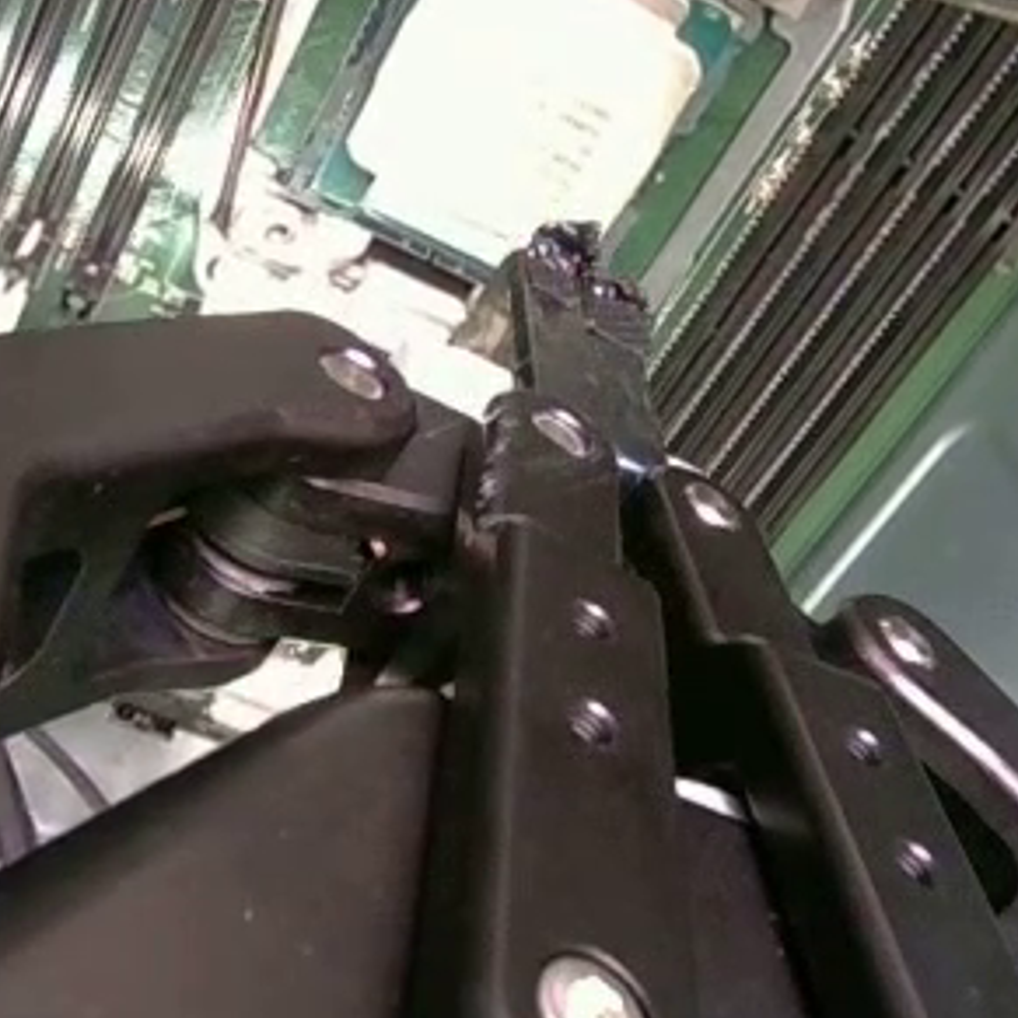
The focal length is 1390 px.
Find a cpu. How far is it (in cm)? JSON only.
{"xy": [515, 99], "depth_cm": 20.2}
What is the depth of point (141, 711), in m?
0.27
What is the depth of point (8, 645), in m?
0.07
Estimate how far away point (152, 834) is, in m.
0.07
